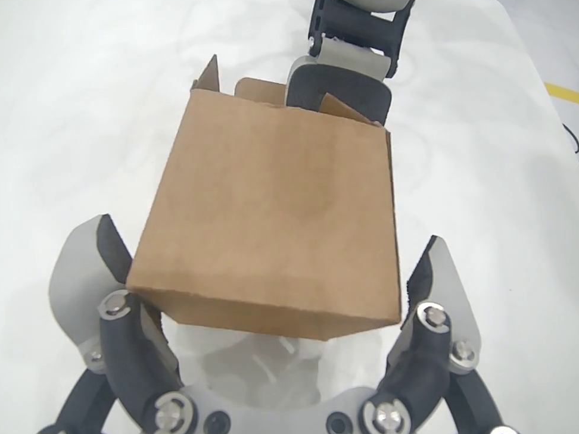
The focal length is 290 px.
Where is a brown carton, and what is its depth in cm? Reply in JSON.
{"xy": [268, 230], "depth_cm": 8.8}
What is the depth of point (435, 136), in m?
0.245
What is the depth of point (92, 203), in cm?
16.9
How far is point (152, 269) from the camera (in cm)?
7.9
